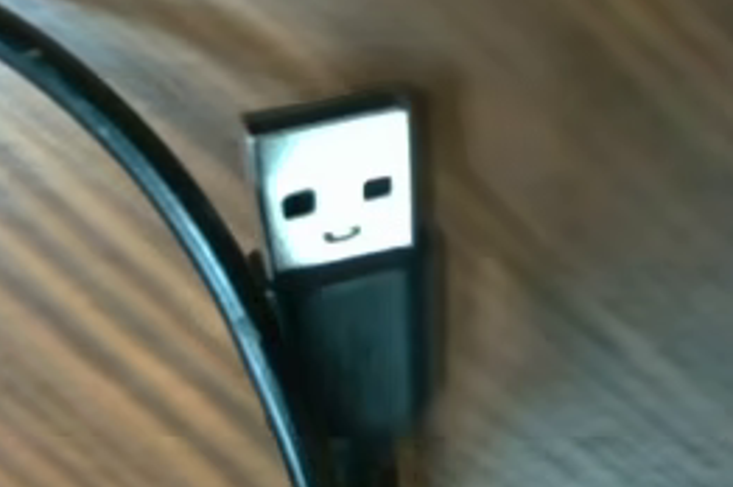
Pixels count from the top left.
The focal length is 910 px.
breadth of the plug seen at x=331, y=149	1.4 cm.
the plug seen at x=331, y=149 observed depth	6.9 cm.
